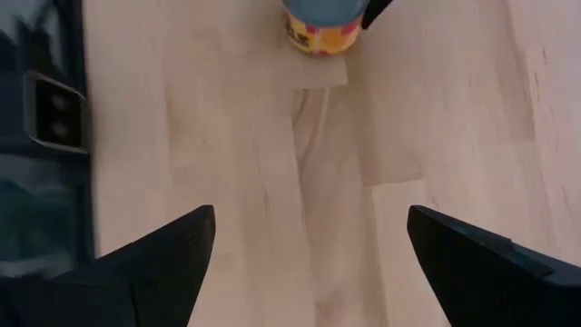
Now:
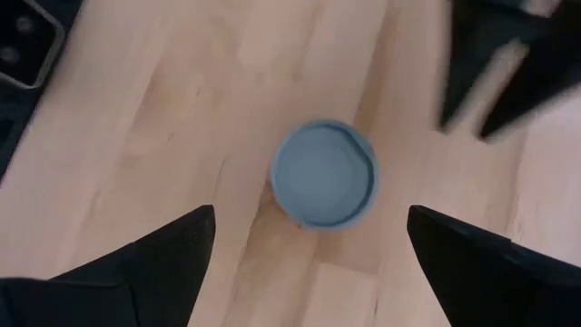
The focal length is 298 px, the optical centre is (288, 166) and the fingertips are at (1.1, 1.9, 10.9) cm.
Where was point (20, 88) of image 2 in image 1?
[79, 153]
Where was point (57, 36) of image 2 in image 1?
[81, 104]
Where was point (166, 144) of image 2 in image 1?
[203, 148]
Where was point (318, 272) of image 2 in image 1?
[372, 194]
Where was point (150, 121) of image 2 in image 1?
[181, 137]
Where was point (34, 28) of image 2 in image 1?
[65, 102]
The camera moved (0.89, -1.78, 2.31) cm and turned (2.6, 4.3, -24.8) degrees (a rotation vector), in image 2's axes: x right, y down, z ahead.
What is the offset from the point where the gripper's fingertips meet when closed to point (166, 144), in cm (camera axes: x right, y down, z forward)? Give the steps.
In image 1: (203, 148)
Lens distortion: small
With the camera's turn undone = (203, 148) rotated by (-2.6, -4.3, 24.8) degrees = (192, 121)
Shift in x = 192 - 166 = 26 px
Pixels from centre = 192 - 288 = -96 px
Depth = (focal length · move right - pixels from centre · move ahead) / shift = (298 · 0.89 - (-96) · 2.31) / 26 = (265.22 - (-221.76)) / 26 = 486.98 / 26 = 18.7 cm
Right of the camera = (x - centre x) · depth / focal length = (166 - 288) · 18.7 / 298 = -7.7 cm
Down from the camera = (y - centre y) · depth / focal length = (144 - 166) · 18.7 / 298 = -1.4 cm
Offset = (right, down, depth) - fingertips = (-7.7, -1.4, 18.7) - (1.1, 1.9, 10.9) = (-8.8, -3.3, 7.8) cm
Between the fingers? no
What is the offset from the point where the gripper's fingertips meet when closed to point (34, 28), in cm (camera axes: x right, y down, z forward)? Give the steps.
In image 1: (65, 102)
Lens distortion: small
With the camera's turn undone = (65, 102) rotated by (-2.6, -4.3, 24.8) degrees = (80, 17)
Shift in x = 80 - 34 = 46 px
Pixels from centre = 80 - 288 = -208 px
Depth = (focal length · move right - pixels from centre · move ahead) / shift = (298 · 0.89 - (-208) · 2.31) / 46 = (265.22 - (-480.48)) / 46 = 745.7 / 46 = 16.2 cm
Right of the camera = (x - centre x) · depth / focal length = (34 - 288) · 16.2 / 298 = -13.8 cm
Down from the camera = (y - centre y) · depth / focal length = (28 - 166) · 16.2 / 298 = -7.5 cm
Offset = (right, down, depth) - fingertips = (-13.8, -7.5, 16.2) - (1.1, 1.9, 10.9) = (-14.9, -9.4, 5.3) cm
Between the fingers? no
